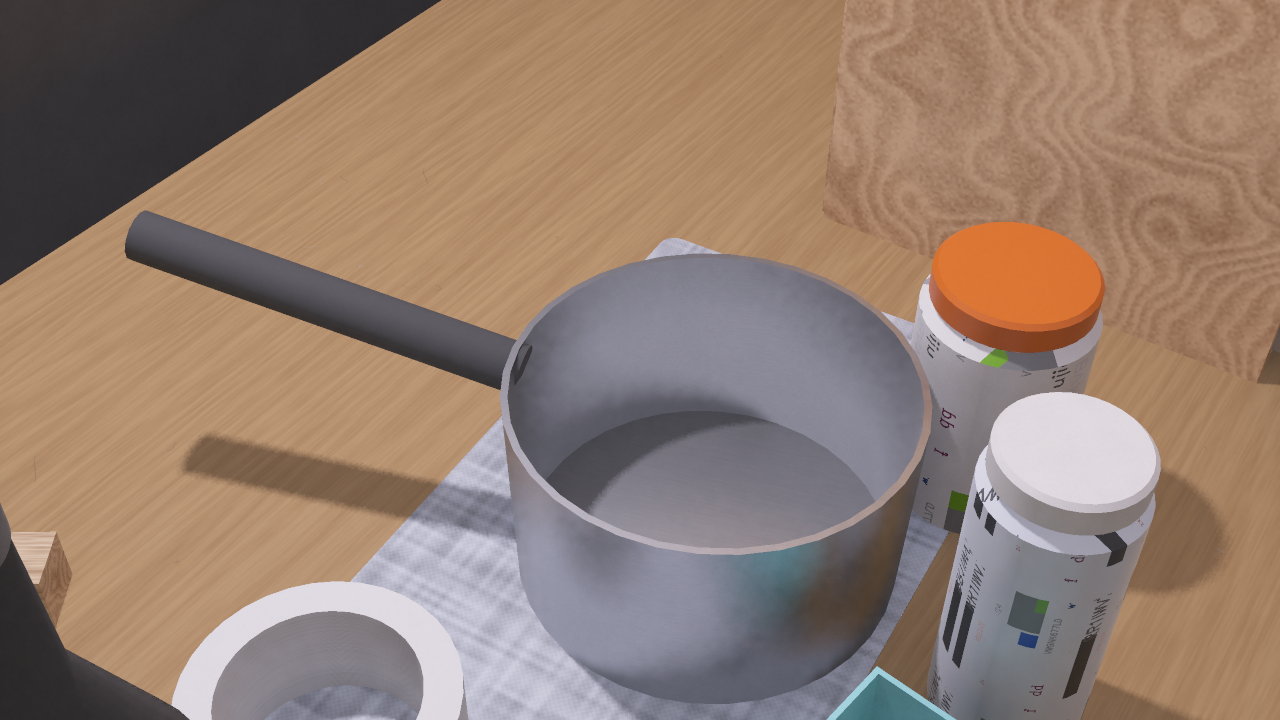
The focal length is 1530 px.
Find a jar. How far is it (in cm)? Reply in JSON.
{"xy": [997, 343], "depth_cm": 59.6}
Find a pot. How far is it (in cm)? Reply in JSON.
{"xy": [666, 452], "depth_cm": 70.5}
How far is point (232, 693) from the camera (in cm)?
57.3
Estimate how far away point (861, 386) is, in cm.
66.7
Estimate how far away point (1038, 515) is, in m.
0.50
